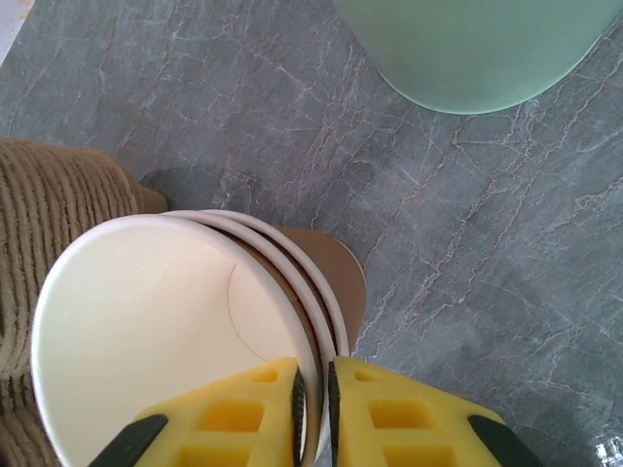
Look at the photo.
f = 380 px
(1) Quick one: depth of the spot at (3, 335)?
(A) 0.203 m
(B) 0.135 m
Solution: (B) 0.135 m
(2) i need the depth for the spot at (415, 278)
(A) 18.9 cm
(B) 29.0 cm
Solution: (A) 18.9 cm
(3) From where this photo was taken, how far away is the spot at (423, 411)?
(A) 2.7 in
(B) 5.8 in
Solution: (A) 2.7 in
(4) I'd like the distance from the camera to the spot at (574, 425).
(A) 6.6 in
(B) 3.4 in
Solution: (A) 6.6 in
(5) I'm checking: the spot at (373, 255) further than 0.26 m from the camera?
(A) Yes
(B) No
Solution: (B) No
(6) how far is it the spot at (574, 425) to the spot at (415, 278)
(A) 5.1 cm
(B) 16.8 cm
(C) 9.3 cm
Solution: (C) 9.3 cm
